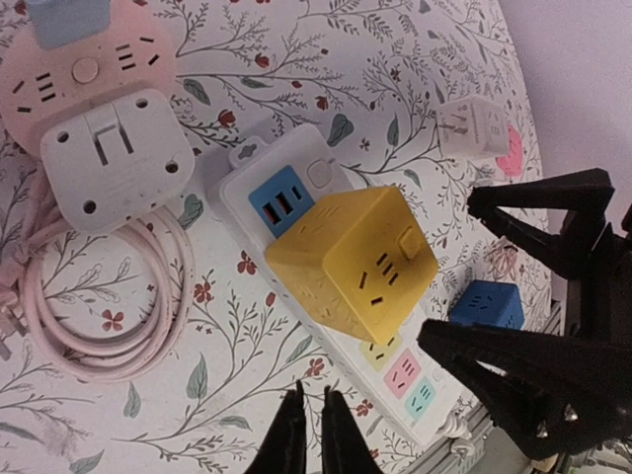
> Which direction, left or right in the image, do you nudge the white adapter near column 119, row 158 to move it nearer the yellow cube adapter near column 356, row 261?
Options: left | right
right
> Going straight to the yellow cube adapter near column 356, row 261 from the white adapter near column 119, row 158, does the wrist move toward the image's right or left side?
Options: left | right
right
